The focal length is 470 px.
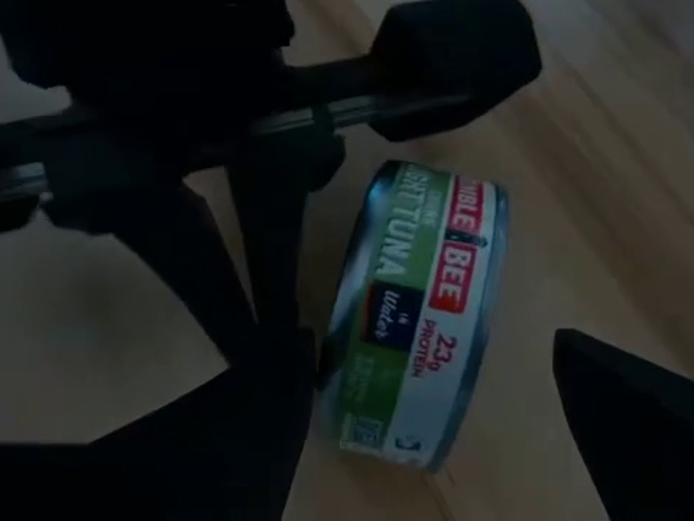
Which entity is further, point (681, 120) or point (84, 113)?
point (681, 120)

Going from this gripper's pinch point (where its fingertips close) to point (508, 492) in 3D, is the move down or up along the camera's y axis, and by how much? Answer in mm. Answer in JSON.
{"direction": "down", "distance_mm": 66}

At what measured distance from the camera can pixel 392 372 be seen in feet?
0.350

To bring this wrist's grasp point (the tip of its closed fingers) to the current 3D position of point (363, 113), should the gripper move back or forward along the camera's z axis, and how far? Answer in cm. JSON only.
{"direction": "forward", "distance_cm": 3.0}

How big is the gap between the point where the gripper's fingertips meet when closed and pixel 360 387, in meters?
0.020

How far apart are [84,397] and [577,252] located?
0.205 meters

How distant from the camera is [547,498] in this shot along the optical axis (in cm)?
16.4

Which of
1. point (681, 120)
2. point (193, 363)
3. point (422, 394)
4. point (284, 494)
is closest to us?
point (284, 494)

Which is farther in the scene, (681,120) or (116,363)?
(681,120)

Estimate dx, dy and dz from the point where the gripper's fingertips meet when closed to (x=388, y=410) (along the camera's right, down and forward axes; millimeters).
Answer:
(-11, 16, 2)

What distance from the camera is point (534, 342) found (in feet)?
0.603

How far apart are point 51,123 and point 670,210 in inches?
9.28

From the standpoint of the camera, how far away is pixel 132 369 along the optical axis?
0.601 feet

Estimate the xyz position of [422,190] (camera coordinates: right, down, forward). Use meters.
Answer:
(0.019, -0.018, 0.117)

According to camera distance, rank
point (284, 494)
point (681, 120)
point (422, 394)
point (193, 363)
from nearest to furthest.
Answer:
point (284, 494), point (422, 394), point (193, 363), point (681, 120)

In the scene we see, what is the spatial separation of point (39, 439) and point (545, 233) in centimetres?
21.2

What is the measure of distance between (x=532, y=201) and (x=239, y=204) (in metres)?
0.136

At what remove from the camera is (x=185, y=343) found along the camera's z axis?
7.32 inches

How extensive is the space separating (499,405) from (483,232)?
95 mm

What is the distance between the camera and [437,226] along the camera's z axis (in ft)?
0.363

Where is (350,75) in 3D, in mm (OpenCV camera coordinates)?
(1, -52, 134)

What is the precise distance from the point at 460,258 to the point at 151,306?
0.134 metres

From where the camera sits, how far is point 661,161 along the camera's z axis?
0.693 feet

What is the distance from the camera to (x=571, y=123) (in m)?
0.219

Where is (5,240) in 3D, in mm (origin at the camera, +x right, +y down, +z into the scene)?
(-138, -8, 202)

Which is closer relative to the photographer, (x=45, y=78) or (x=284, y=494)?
(x=284, y=494)

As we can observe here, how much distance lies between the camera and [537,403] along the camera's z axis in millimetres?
176
